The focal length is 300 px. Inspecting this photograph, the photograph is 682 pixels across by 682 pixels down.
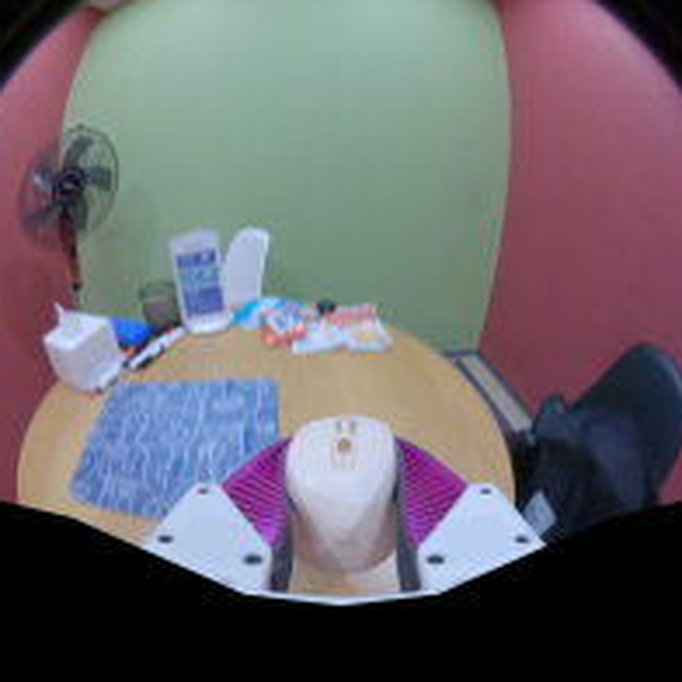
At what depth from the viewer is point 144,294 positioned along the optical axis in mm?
551

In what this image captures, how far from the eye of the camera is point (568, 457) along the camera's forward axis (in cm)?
35.8

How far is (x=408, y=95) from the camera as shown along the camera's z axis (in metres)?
1.020

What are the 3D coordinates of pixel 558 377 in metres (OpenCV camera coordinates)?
(1.026, 0.183, 1.160)

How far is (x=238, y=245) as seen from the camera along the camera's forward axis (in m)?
1.084

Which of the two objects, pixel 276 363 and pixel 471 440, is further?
pixel 276 363

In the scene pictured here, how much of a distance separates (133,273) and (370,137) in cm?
128.9

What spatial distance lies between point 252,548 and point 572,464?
0.501 m

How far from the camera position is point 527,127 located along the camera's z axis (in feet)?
3.307

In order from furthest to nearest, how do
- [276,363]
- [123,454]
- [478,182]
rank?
1. [478,182]
2. [276,363]
3. [123,454]

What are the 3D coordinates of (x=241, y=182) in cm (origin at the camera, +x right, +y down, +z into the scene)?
(-42.8, -67.7, 113.3)

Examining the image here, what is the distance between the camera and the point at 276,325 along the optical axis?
0.577m

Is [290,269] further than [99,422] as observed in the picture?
Yes

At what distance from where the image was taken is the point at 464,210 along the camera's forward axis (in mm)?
1366

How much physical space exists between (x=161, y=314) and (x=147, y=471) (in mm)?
368

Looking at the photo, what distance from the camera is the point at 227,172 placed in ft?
3.586

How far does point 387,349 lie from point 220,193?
1.062 meters

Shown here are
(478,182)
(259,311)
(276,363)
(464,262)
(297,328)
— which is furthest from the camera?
(464,262)

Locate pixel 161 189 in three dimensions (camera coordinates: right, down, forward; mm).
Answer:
(-802, -666, 1055)

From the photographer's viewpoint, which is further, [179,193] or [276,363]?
[179,193]

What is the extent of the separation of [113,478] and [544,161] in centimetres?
177.2

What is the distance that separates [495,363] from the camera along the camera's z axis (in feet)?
5.446

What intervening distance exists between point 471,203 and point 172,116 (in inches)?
59.57
